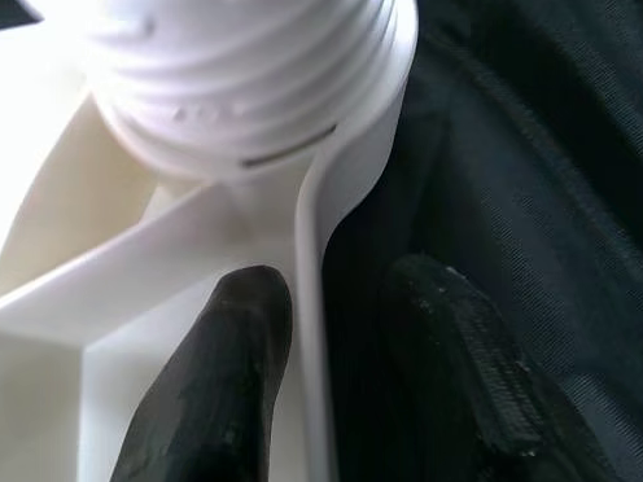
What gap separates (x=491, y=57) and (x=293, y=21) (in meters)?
0.070

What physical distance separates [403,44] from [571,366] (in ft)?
0.222

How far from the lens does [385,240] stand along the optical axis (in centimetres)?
11.6

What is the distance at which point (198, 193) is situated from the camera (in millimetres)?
96

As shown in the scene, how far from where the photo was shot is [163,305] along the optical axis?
0.125 m

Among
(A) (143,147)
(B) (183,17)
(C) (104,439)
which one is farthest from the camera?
(C) (104,439)

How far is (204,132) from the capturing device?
8.3 cm

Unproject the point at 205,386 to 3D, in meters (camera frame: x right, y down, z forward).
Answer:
(-0.014, 0.017, 0.061)

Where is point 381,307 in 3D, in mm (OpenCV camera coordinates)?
(11, 12, 98)

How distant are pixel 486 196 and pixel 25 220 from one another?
100 millimetres

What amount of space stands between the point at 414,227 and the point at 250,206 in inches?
1.44

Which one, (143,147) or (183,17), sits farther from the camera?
(143,147)

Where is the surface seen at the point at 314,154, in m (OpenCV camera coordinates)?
(-0.001, -0.014, 0.088)

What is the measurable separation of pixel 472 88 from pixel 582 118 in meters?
0.024

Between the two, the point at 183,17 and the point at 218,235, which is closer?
the point at 183,17

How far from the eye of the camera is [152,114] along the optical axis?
8.1 centimetres

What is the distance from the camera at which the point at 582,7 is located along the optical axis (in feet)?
0.392

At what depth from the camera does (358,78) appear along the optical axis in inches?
3.27

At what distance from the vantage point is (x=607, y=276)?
10.8cm

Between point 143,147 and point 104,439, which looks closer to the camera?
point 143,147

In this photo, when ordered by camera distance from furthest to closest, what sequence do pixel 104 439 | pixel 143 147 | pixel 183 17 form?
pixel 104 439
pixel 143 147
pixel 183 17

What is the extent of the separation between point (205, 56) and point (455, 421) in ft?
0.181

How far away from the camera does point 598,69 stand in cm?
11.7
